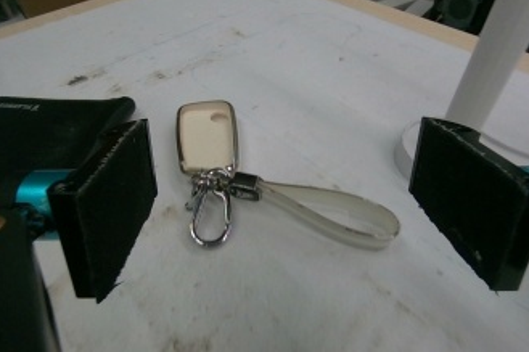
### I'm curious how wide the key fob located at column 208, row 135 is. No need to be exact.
Roughly 4 centimetres.

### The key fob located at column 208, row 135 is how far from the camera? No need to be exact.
Estimated at 23 centimetres.

